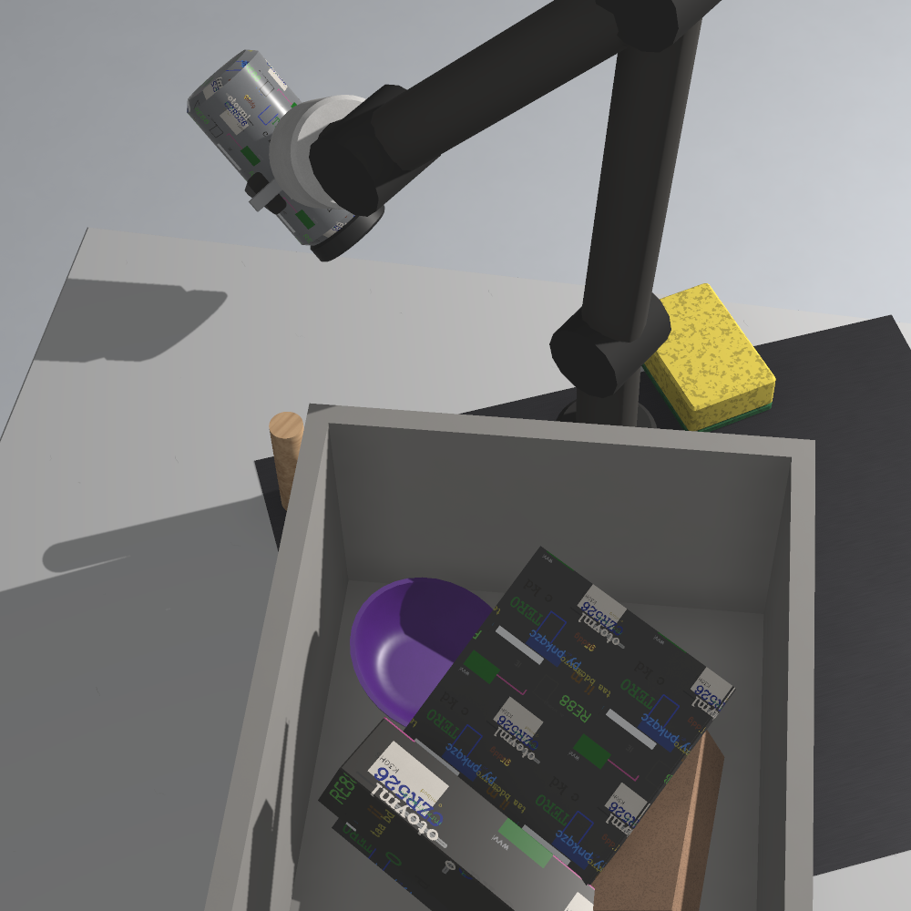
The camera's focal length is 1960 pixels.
Which object lies further away from the lens, the sponge at (708, 364) or the surface at (680, 812)? -> The sponge at (708, 364).
Find the depth of the surface at (553, 828). -> 1035 mm.
How far does the surface at (696, 762) lie from the point of view of this shot? -> 1049 mm.
